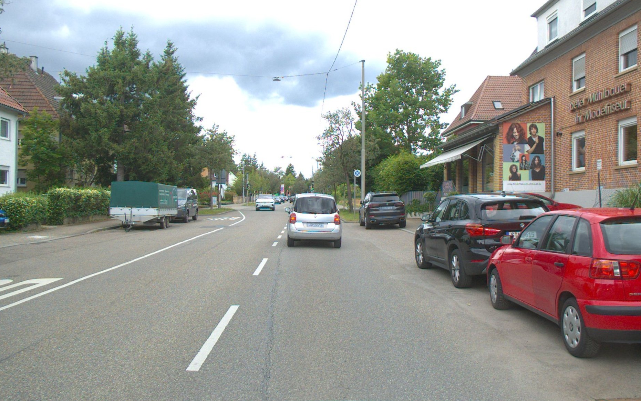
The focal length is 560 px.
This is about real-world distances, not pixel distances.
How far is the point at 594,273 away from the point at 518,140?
21.8 m

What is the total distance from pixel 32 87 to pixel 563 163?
129ft

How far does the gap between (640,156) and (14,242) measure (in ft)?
69.1

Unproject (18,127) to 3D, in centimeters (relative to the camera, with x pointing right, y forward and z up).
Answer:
(-1936, 3592, 448)

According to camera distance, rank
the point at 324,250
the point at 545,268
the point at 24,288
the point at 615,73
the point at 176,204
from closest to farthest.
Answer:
the point at 545,268 < the point at 24,288 < the point at 324,250 < the point at 615,73 < the point at 176,204

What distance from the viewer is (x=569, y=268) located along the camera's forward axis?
5611 millimetres

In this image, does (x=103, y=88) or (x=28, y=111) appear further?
(x=103, y=88)

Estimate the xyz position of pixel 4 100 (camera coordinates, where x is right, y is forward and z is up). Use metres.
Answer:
(-19.17, 33.95, 5.78)

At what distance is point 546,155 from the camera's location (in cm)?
2581

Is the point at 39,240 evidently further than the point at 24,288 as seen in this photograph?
Yes

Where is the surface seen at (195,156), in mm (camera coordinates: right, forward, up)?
(-10614, 47431, 3557)

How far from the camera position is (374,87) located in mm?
48685

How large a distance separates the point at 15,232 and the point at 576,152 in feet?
75.7

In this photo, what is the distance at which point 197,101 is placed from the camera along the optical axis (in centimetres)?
5714

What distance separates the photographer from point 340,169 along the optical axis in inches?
1882

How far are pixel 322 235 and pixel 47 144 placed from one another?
34.9 metres

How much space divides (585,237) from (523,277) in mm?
1432

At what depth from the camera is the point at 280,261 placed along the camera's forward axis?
42.7 ft

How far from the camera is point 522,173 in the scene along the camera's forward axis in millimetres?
25761

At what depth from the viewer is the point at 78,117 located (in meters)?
41.9

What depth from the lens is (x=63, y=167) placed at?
41426mm

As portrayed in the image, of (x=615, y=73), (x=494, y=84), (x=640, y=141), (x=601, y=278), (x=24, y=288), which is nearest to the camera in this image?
(x=601, y=278)

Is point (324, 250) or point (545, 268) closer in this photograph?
point (545, 268)
